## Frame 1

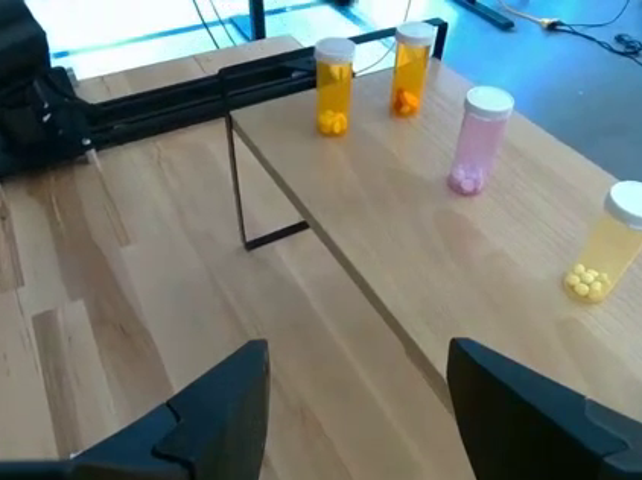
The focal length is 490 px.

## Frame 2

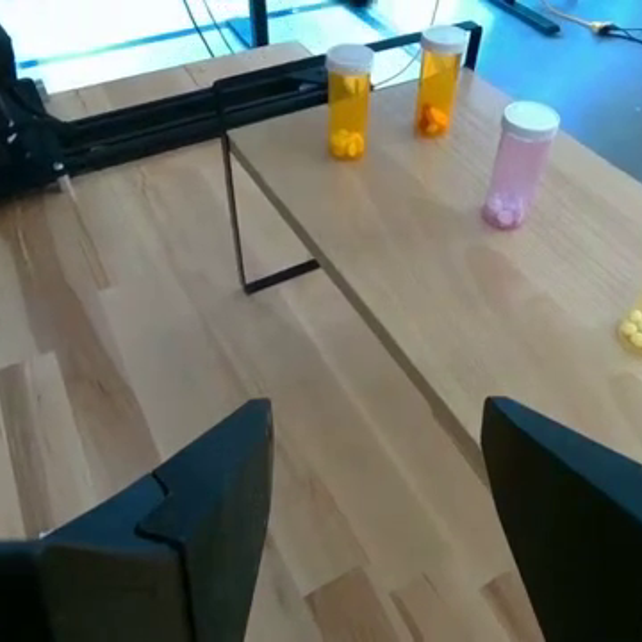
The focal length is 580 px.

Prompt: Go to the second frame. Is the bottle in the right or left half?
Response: Right

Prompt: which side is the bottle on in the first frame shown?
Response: Right

